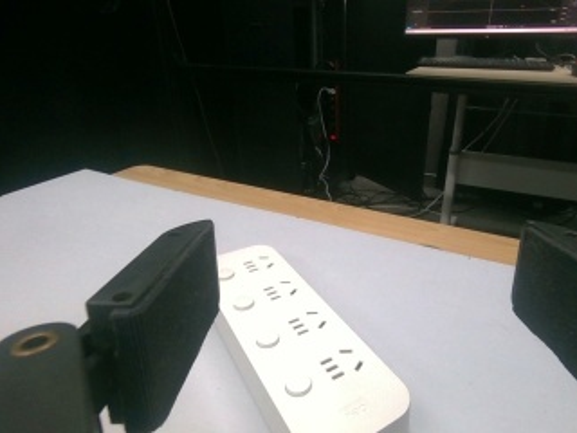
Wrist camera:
Depth of the point at (309, 91) from the viewer? Use m. Just the number.
=> 1.97
Which sits in front relative to the camera, the point at (238, 92) or the point at (231, 396)?
=> point at (231, 396)
I'd like to know which is nearer the camera: the point at (379, 388) or the point at (576, 134).
=> point at (379, 388)
Tell me the distance between the camera and the point at (531, 110). Use m. Just the number.
=> 1.69
